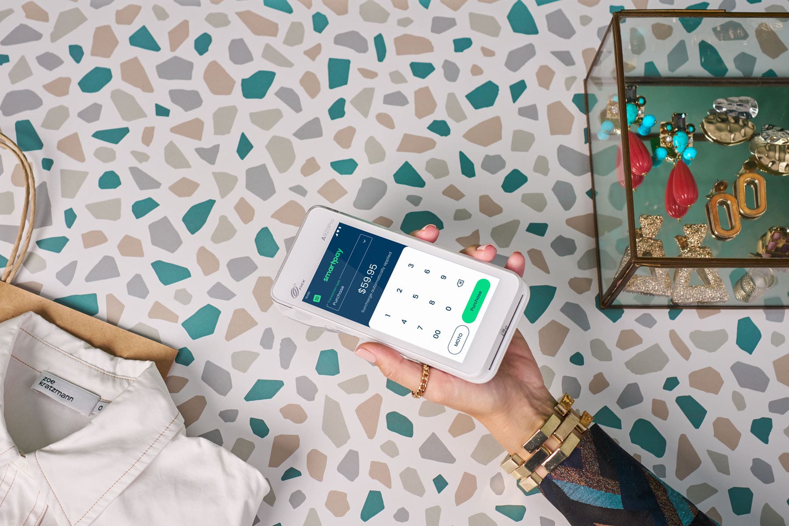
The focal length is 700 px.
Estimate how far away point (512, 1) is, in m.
0.614
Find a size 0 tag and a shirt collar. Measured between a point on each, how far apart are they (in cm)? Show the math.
Size 0 tag: at (68, 394), depth ≈ 51.2 cm
Shirt collar: at (67, 457), depth ≈ 46.6 cm
Gap in the image plane ≈ 4.2 cm
Depth gap = 51.2 − 46.6 = 4.6 cm
Straight-line distance = √(gap in the image plane² + depth gap²) = √(4.2² + 4.6²) = 6.2 cm
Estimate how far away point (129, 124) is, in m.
0.605
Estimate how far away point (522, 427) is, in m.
0.500
